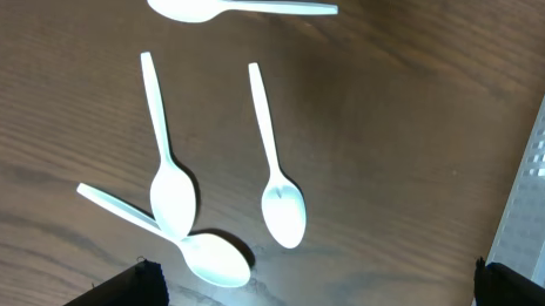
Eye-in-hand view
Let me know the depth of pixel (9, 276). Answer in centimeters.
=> ~35.1 centimeters.
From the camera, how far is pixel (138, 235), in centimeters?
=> ~34.8 centimeters.
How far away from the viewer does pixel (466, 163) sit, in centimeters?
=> ~34.0 centimeters.
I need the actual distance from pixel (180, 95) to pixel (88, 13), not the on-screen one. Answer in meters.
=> ~0.112 meters.
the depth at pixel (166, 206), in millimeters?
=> ~343 millimeters.
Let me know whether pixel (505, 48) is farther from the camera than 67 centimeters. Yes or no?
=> No.
